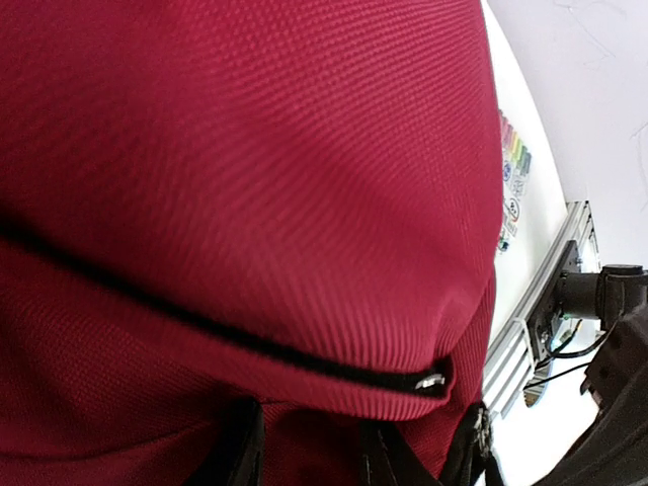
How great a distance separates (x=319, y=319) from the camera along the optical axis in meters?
0.06

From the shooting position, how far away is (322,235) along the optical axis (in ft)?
0.19

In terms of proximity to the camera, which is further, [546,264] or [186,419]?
[546,264]

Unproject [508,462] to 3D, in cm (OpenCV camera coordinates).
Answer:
(25.9, 30.1, 34.3)

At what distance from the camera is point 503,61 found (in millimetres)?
386

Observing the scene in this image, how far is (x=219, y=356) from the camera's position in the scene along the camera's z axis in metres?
0.06

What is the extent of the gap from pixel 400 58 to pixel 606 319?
17.44 inches

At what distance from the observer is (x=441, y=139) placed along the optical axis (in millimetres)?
71

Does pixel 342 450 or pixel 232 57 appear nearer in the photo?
pixel 232 57

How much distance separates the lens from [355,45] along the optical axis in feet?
0.18

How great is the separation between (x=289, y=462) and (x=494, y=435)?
34.5cm

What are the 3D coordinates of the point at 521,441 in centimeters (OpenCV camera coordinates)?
(28.5, 28.3, 35.9)

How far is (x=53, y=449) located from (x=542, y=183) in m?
0.54

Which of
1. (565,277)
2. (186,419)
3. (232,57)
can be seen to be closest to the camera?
(232,57)

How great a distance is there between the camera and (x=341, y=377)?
6.7cm

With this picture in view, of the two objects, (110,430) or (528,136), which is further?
(528,136)

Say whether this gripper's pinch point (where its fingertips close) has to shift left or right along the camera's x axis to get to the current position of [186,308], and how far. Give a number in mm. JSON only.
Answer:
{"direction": "left", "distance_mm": 24}

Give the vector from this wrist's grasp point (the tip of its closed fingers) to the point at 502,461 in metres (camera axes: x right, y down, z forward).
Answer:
(0.240, 0.236, 0.239)

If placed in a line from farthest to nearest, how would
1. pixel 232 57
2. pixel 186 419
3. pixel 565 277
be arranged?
1. pixel 565 277
2. pixel 186 419
3. pixel 232 57

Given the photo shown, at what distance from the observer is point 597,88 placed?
354 millimetres

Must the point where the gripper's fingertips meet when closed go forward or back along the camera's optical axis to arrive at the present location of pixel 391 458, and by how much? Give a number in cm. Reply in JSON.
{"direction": "back", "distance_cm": 3.1}

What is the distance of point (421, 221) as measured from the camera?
2.86 inches

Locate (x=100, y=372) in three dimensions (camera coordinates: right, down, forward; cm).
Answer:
(-5.0, 3.2, 6.6)

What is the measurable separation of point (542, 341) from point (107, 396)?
453 millimetres

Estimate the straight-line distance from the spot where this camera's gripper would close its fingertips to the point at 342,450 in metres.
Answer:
0.02

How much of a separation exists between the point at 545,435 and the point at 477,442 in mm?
510

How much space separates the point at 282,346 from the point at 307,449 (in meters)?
0.06
